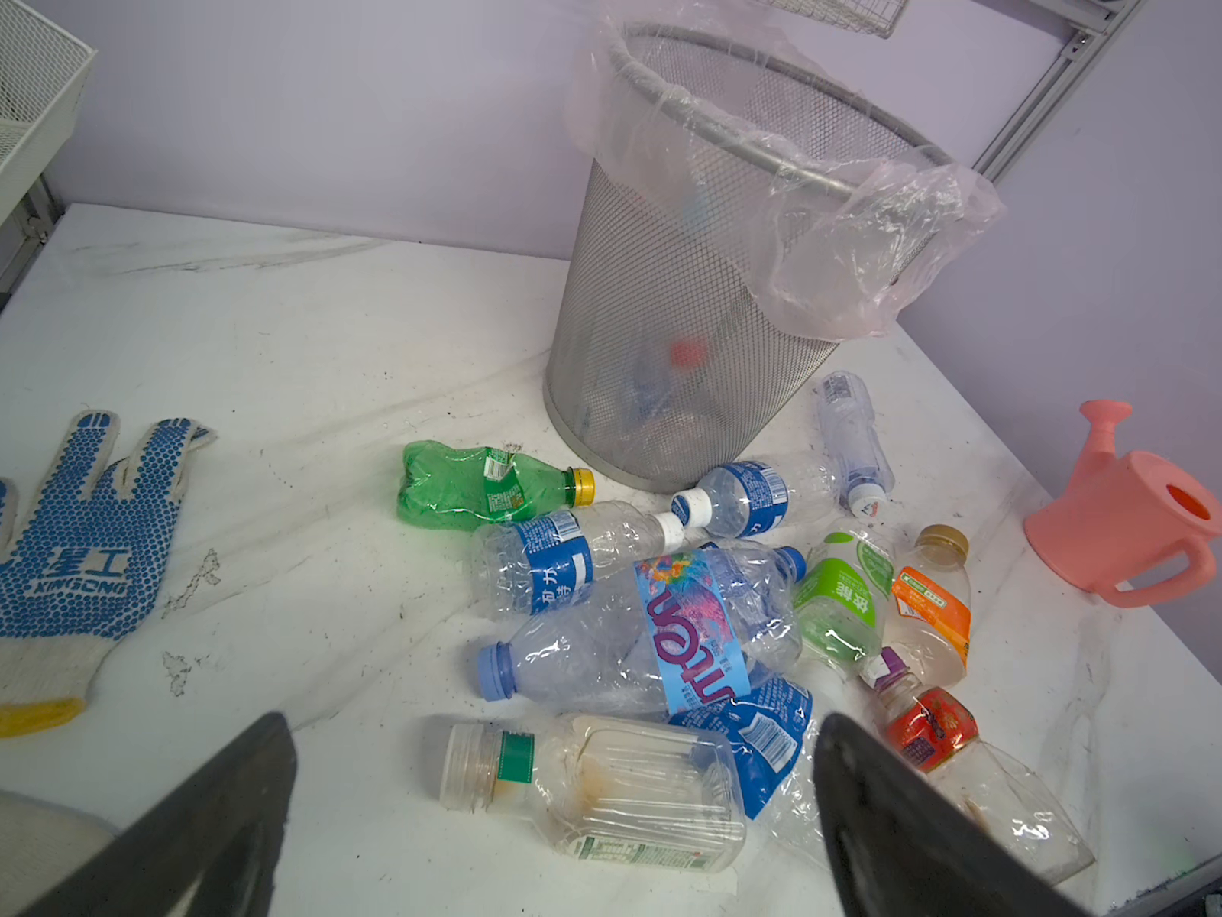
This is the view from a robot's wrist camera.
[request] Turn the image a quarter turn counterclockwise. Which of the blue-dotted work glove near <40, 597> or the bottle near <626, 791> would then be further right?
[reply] The bottle.
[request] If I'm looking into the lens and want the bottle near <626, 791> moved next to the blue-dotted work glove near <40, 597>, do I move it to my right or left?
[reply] Right.
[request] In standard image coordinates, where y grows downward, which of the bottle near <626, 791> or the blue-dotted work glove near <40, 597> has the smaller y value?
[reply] The blue-dotted work glove.
